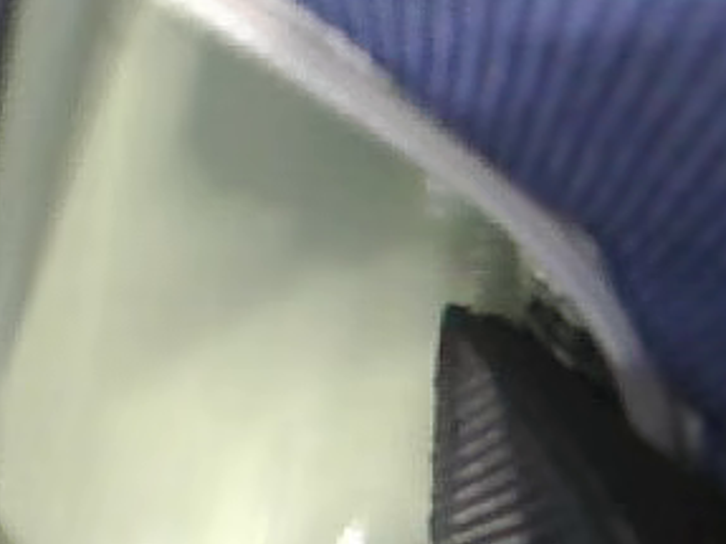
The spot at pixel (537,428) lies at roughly 10 centimetres from the camera.
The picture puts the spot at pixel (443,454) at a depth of 12 centimetres.
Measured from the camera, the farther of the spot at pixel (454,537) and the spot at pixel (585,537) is the spot at pixel (454,537).
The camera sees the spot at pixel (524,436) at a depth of 10 centimetres.
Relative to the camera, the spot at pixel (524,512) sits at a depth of 10 centimetres.
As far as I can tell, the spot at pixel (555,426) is 10 centimetres from the camera.
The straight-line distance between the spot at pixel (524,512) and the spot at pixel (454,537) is 2 centimetres.
